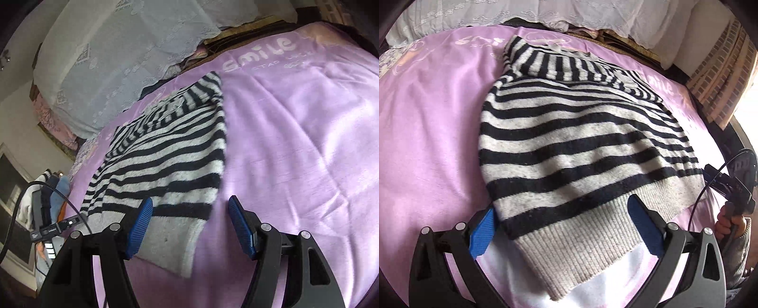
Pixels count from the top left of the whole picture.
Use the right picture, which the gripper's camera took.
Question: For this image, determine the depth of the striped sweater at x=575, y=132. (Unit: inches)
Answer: 5.6 inches.

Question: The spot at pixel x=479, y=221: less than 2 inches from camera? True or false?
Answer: False.

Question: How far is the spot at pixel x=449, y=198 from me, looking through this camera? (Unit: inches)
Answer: 3.1 inches.

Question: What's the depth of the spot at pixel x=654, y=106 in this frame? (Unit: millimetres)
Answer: 292 millimetres.

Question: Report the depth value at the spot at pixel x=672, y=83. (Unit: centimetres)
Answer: 49.6 centimetres.

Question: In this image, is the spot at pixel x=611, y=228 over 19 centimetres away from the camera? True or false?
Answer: False.

